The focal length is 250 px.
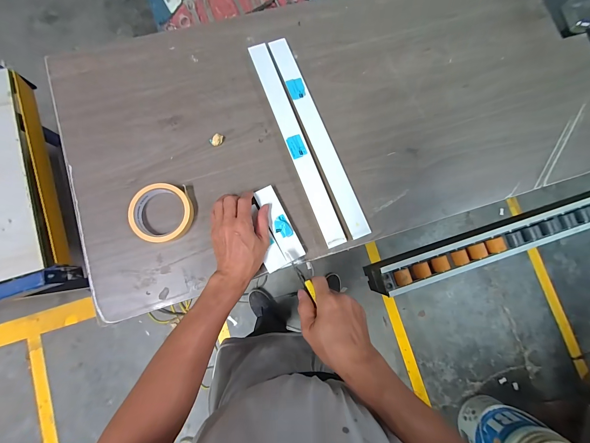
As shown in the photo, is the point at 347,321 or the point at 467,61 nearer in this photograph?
the point at 347,321

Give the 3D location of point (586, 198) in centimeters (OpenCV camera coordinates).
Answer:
(56.9, -4.4, 49.6)

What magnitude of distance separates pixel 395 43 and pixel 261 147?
1.091 feet

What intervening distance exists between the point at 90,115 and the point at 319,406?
0.580 metres

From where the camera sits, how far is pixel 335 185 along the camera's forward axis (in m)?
0.445

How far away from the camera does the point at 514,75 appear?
499mm

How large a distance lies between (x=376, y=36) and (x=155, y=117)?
17.66 inches

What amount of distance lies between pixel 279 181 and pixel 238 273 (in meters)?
0.180

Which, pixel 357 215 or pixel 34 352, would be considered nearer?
pixel 357 215

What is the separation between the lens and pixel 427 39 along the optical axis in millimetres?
501

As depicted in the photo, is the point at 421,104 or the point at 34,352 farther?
the point at 34,352

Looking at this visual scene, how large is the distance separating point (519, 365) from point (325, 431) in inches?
65.18

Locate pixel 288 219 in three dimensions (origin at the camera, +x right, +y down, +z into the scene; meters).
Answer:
(-0.011, -0.004, 0.436)

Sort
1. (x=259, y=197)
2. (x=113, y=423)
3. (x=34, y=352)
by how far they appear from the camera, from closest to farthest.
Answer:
(x=113, y=423)
(x=259, y=197)
(x=34, y=352)

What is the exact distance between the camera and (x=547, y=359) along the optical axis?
4.325 ft

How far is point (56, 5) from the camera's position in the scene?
141.2 cm

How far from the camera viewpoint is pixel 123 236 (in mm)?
427

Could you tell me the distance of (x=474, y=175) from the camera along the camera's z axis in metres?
0.469

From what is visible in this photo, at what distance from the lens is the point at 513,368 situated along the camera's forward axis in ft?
4.314

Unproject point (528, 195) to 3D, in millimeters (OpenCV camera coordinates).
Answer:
(1382, -154, 1501)

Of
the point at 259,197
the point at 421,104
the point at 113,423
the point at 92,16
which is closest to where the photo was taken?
the point at 113,423

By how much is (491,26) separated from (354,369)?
2.251 ft

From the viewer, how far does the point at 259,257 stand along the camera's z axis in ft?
1.285
